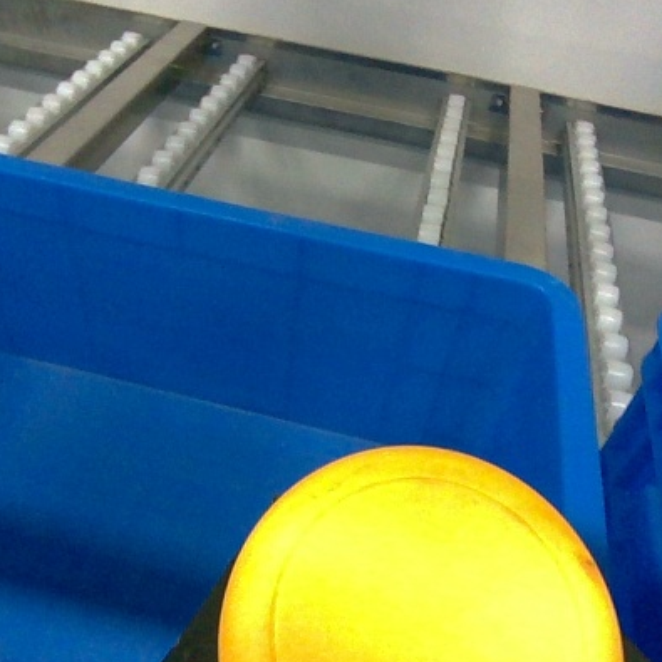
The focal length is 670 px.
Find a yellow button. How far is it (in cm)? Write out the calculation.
Location: (419, 615)
Endpoints: (222, 605), (612, 605)
Apparent span = 612 − 222 = 390 px
Actual span ≈ 4.0 cm
Distance from the camera = focal length × actual span ÷ apparent span = 670 × 4.0 ÷ 390 = 6.9 cm
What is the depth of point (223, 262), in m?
0.369
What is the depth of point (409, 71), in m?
0.900
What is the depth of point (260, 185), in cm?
102.6
